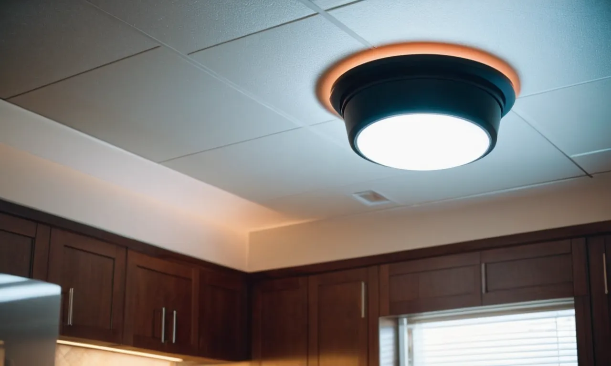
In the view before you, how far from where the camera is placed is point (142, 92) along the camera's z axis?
2648 millimetres

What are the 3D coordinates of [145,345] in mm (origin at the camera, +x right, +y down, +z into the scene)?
(-729, 742, 3582)

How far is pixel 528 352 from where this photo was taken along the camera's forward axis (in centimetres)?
362

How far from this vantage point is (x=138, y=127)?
2945 mm

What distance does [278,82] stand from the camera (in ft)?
8.39

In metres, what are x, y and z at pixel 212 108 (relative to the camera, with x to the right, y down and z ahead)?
(-0.33, -0.26, 2.77)

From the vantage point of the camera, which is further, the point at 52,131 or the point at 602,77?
the point at 52,131

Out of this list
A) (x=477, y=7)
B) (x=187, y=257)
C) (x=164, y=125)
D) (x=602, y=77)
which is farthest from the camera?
(x=187, y=257)

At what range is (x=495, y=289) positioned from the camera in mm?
3559

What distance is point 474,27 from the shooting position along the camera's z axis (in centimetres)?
221

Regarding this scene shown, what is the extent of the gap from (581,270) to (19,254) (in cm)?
231

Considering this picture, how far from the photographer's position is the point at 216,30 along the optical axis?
225 cm

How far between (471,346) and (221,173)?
1.48m

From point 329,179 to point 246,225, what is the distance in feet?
3.15

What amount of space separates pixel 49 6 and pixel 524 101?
1.54 m

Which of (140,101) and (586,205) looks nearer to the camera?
(140,101)

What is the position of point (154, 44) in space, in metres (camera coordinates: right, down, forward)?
(-0.45, -0.41, 2.33)

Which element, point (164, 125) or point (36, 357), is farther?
point (164, 125)

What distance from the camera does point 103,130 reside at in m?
2.98

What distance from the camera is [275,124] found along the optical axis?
290cm

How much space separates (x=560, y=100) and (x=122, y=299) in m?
2.04

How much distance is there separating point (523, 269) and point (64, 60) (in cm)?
217

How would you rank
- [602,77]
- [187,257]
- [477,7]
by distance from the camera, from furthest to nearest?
1. [187,257]
2. [602,77]
3. [477,7]
